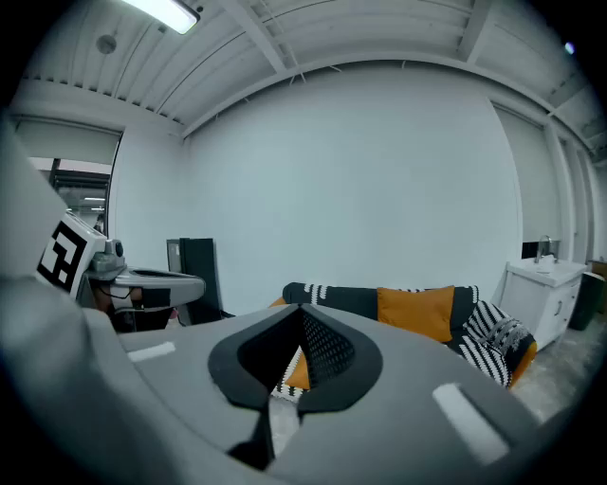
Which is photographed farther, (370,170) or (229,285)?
(229,285)

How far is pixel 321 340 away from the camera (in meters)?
0.080

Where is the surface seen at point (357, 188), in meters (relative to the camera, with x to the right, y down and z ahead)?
(0.392, -0.378, 0.972)

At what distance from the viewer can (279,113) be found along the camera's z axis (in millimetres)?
1144

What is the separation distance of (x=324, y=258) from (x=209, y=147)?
80.10 inches

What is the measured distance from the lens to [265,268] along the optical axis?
1.278 meters

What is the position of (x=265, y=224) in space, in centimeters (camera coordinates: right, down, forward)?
(-34.1, -15.0, 125.2)

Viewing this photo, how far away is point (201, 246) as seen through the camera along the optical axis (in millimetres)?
1329

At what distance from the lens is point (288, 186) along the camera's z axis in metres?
1.153

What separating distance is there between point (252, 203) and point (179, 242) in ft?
2.609

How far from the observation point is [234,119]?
4.421ft

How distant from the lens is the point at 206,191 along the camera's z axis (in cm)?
153.2

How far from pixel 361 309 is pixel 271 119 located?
1875 mm

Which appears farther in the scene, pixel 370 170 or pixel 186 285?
pixel 370 170

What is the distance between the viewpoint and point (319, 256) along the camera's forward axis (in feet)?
3.607

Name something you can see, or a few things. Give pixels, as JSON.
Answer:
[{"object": "striped cushion", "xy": [498, 331]}]

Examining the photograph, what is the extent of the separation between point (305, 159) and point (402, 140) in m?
0.780
